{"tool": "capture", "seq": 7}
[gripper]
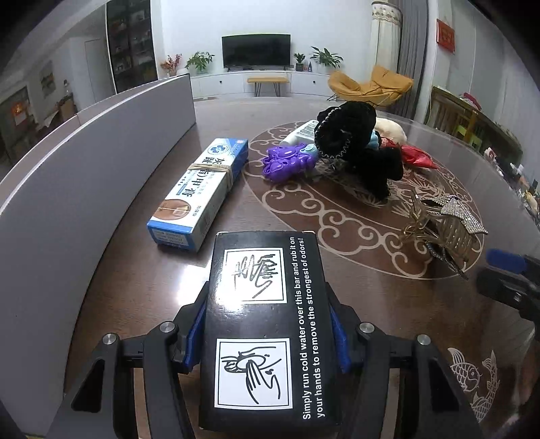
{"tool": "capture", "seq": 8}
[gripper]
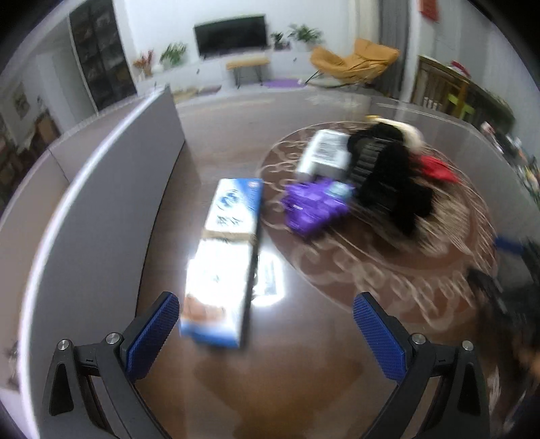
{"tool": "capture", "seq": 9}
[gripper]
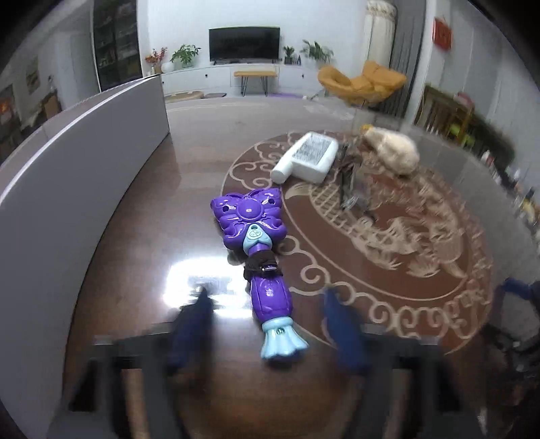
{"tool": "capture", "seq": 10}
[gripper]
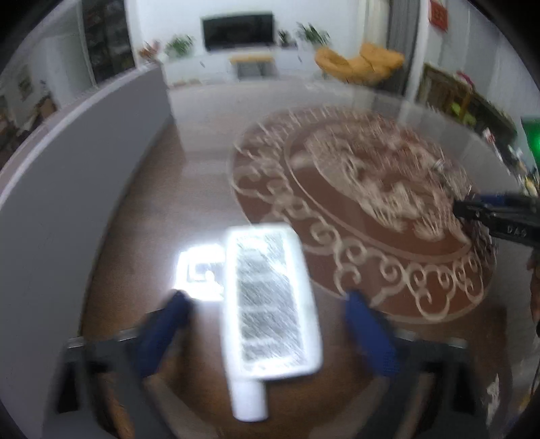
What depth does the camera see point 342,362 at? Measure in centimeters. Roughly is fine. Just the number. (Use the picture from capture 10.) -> 8
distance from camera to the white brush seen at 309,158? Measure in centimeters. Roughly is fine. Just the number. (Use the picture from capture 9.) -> 18
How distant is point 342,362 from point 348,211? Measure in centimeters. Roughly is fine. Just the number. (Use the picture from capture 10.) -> 9
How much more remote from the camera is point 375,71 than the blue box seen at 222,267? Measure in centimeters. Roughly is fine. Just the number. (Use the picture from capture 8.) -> 100
